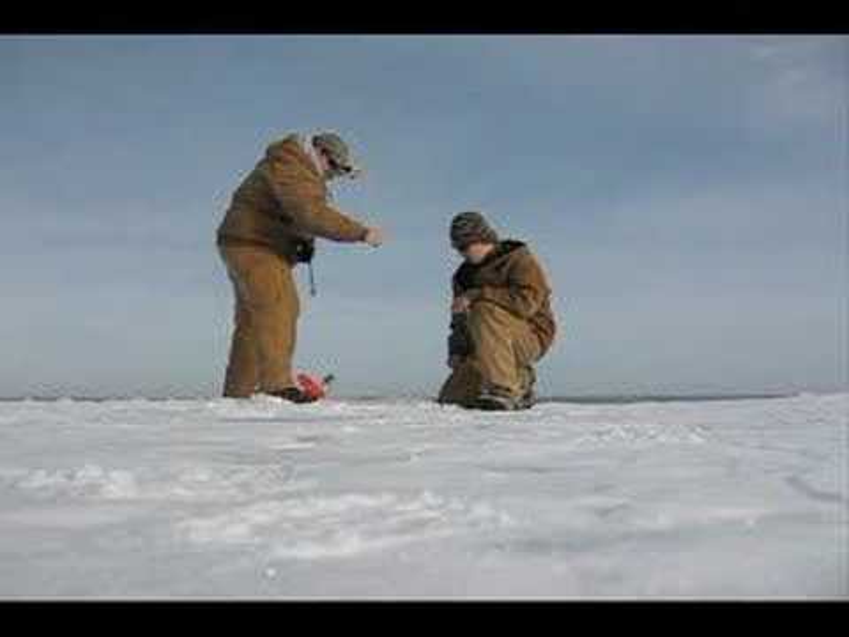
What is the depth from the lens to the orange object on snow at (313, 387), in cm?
679.7
